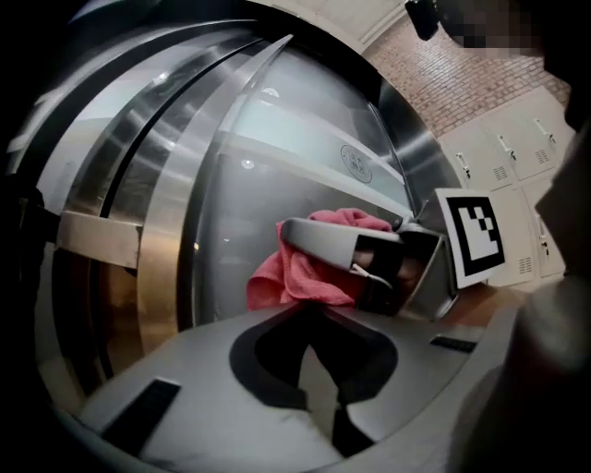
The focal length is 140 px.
Any idea how far the cloth at (296, 272) is from the spot at pixel (260, 111)? (Unit: inches) Answer in a sentence. Answer: Measured point to point, the cloth at (296, 272) and the spot at pixel (260, 111) are 12.4in apart.
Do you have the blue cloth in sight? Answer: no
